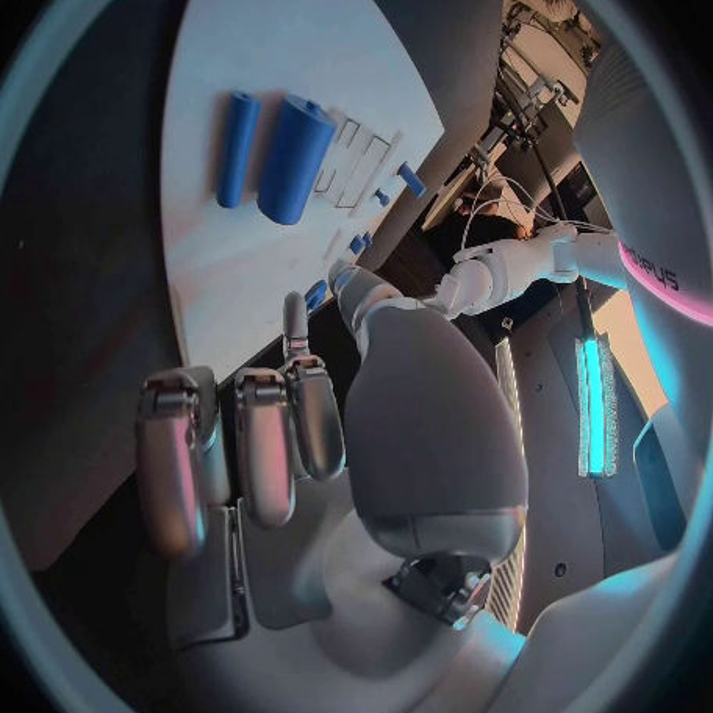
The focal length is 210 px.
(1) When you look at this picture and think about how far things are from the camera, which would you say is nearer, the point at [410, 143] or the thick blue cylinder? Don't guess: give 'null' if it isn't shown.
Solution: the thick blue cylinder
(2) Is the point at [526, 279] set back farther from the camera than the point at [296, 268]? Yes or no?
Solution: yes
